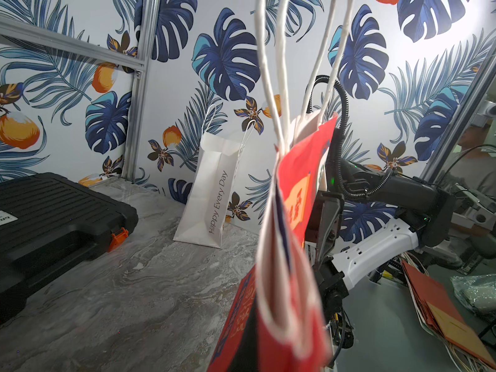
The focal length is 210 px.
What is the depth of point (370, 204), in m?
0.749
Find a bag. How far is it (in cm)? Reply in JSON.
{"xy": [203, 217], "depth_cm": 61.4}
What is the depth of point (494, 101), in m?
0.593
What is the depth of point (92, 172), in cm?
72.1
